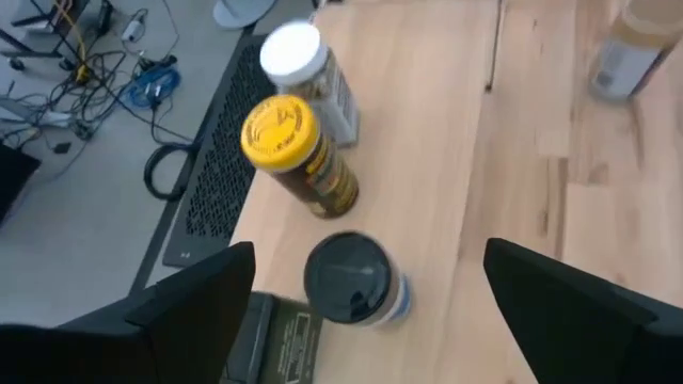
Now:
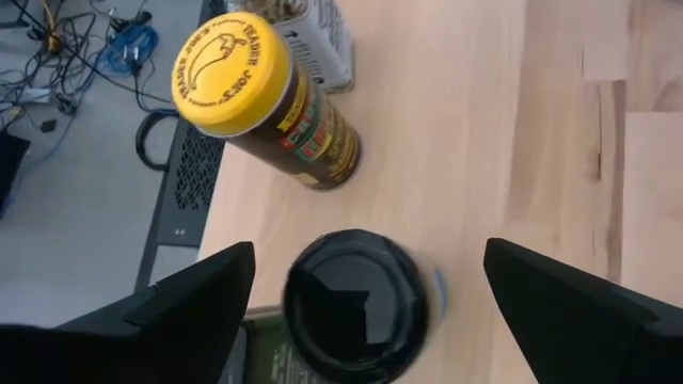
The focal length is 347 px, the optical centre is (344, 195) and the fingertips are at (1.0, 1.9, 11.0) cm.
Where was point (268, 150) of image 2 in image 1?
[296, 184]
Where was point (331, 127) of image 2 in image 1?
[339, 173]
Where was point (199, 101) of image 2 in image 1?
[259, 149]
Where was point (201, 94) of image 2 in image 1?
[261, 144]
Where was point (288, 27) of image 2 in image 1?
[316, 103]
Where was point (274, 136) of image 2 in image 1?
[302, 175]
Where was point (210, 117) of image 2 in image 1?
[266, 160]
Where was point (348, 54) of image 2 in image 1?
[355, 123]
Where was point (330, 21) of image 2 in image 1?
[344, 102]
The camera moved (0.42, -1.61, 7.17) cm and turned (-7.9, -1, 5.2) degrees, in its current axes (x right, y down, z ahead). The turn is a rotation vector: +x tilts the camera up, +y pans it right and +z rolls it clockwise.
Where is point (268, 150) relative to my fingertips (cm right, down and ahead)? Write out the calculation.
Match in image 1: (296, 184)
Lens distortion: small
Without the rotation = (296, 184) rotated by (7.9, 1, -5.2) degrees = (299, 140)
Shift in x = 299 − 268 = 31 px
Pixels from centre = 299 − 344 = -45 px
Depth = (focal length × move right − pixels from centre × move ahead) / shift = (347 × 0.42 − (-45) × 7.17) / 31 = (145.74 − (-322.65)) / 31 = 468.39 / 31 = 15.1 cm
Right of the camera = (x − centre x) × depth / focal length = (268 − 344) × 15.1 / 347 = -3.3 cm
Down from the camera = (y − centre y) × depth / focal length = (150 − 195) × 15.1 / 347 = -2.0 cm
Offset = (right, down, depth) − fingertips = (-3.3, -2.0, 15.1) − (1.0, 1.9, 11.0) = (-4.3, -3.9, 4.1) cm
If I closed now, would that point be between the fingertips? no
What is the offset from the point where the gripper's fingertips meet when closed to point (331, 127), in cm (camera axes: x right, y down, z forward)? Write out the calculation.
Match in image 1: (339, 173)
Lens distortion: small
Without the rotation = (339, 173) rotated by (7.9, 1, -5.2) degrees = (341, 125)
Shift in x = 341 − 331 = 10 px
Pixels from centre = 341 − 344 = -3 px
Depth = (focal length × move right − pixels from centre × move ahead) / shift = (347 × 0.42 − (-3) × 7.17) / 10 = (145.74 − (-21.51)) / 10 = 167.25 / 10 = 16.7 cm
Right of the camera = (x − centre x) × depth / focal length = (331 − 344) × 16.7 / 347 = -0.6 cm
Down from the camera = (y − centre y) × depth / focal length = (127 − 195) × 16.7 / 347 = -3.3 cm
Offset = (right, down, depth) − fingertips = (-0.6, -3.3, 16.7) − (1.0, 1.9, 11.0) = (-1.6, -5.2, 5.7) cm
If I closed now, would that point be between the fingertips? no
